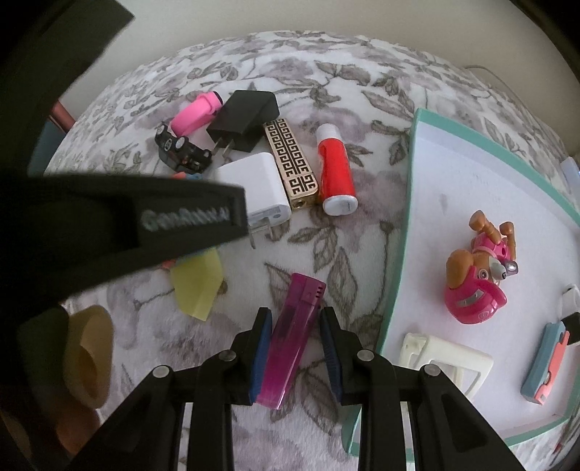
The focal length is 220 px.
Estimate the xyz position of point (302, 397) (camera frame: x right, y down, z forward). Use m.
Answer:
(0.005, 0.085, 0.114)

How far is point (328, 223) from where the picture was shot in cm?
14.1

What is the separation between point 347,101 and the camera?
6.77 inches

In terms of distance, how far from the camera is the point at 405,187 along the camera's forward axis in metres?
0.142

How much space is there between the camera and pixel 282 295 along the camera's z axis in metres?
0.132

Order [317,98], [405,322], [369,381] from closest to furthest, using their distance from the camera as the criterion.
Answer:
1. [369,381]
2. [405,322]
3. [317,98]

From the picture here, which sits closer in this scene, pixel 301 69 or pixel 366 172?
pixel 366 172

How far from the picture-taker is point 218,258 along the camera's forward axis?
0.132 metres

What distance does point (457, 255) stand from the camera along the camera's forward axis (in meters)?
0.096

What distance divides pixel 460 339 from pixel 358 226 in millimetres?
103

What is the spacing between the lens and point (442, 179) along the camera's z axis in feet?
0.450

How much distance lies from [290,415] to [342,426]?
0.108 ft

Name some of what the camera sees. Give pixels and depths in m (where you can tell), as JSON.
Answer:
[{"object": "teal-rimmed white tray", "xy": [430, 241], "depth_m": 0.127}, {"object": "purple lighter", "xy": [292, 341], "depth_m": 0.115}, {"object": "blue-orange knife", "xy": [549, 366]}, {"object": "pink dog toy", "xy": [479, 272], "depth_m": 0.086}]

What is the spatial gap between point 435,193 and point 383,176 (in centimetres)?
4.1

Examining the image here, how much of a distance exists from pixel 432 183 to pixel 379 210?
5.2cm

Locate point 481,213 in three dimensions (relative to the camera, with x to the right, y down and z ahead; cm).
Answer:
(10.9, -2.5, 9.4)

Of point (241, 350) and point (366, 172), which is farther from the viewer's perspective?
point (366, 172)

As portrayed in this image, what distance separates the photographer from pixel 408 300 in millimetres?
119
